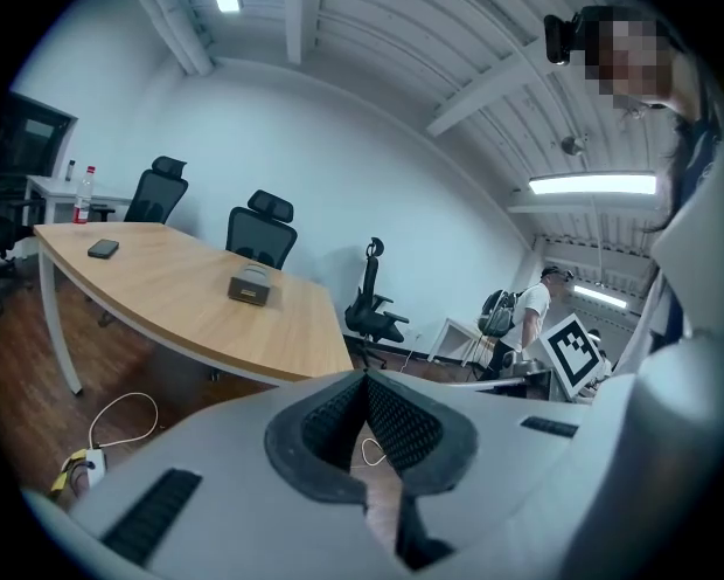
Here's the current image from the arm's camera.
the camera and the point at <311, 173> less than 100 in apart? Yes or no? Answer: yes
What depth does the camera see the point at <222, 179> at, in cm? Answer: 131.0
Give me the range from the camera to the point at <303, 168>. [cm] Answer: 152.1
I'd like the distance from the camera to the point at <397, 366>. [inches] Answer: 82.3
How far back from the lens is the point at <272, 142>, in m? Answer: 1.350
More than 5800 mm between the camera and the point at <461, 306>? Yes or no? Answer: no
